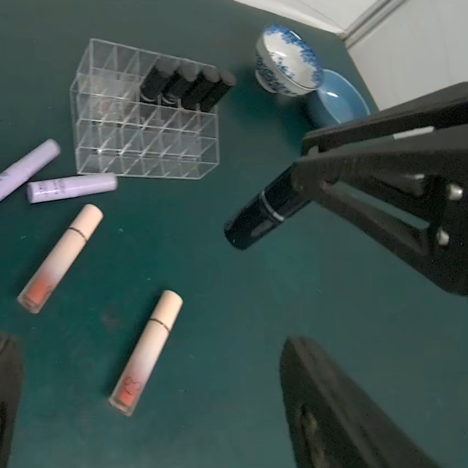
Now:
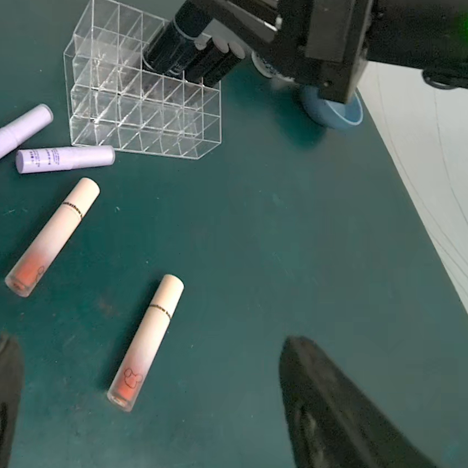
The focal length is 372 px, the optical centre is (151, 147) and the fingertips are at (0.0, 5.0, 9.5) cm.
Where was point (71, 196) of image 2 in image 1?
[76, 222]
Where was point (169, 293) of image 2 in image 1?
[168, 307]
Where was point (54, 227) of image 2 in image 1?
[61, 250]
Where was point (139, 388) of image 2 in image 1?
[138, 395]
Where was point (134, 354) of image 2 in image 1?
[134, 364]
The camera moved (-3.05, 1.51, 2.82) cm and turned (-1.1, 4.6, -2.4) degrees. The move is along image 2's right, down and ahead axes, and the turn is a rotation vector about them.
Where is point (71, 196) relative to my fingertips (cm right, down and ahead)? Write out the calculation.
Same point in image 1: (76, 222)
Lens distortion: small
With the camera's turn undone = (76, 222) rotated by (1.1, -4.6, 2.4) degrees = (42, 212)
Parallax in x = 42 - 71 = -29 px
Pixels from centre = 42 - 151 = -109 px
Depth = (focal length * move right - pixels from centre * move ahead) / parallax = (372 * (-3.05) - (-109) * 2.82) / (-29) = (-1134.6 - (-307.38)) / (-29) = -827.22 / (-29) = 28.5 cm
Right of the camera ≈ -6.1 cm
Down from the camera ≈ 3.5 cm
Offset = (right, down, depth) - fingertips = (-6.1, 3.5, 28.5) - (0.0, 5.0, 9.5) = (-6.1, -1.5, 19.0) cm
Is that point where the fingertips would close? no
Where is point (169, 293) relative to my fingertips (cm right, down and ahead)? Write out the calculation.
Same point in image 1: (168, 307)
Lens distortion: small
With the camera's turn undone = (168, 307) rotated by (1.1, -4.6, 2.4) degrees = (132, 299)
Parallax in x = 132 - 169 = -37 px
Pixels from centre = 132 - 151 = -19 px
Depth = (focal length * move right - pixels from centre * move ahead) / parallax = (372 * (-3.05) - (-19) * 2.82) / (-37) = (-1134.6 - (-53.58)) / (-37) = -1081.02 / (-37) = 29.2 cm
Right of the camera ≈ 1.4 cm
Down from the camera ≈ 10.7 cm
Offset = (right, down, depth) - fingertips = (1.4, 10.7, 29.2) - (0.0, 5.0, 9.5) = (1.4, 5.7, 19.7) cm
Is that point where the fingertips would close? no
